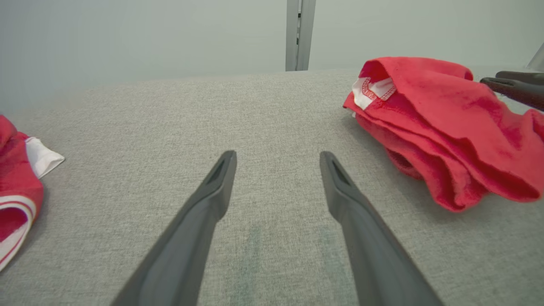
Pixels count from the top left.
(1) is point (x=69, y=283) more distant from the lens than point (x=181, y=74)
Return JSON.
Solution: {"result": false}
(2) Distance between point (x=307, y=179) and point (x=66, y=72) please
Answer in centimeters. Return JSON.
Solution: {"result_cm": 76.1}
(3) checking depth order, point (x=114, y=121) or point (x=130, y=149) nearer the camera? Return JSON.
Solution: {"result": "point (x=130, y=149)"}
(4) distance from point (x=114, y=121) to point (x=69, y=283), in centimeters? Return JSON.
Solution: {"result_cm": 17.6}
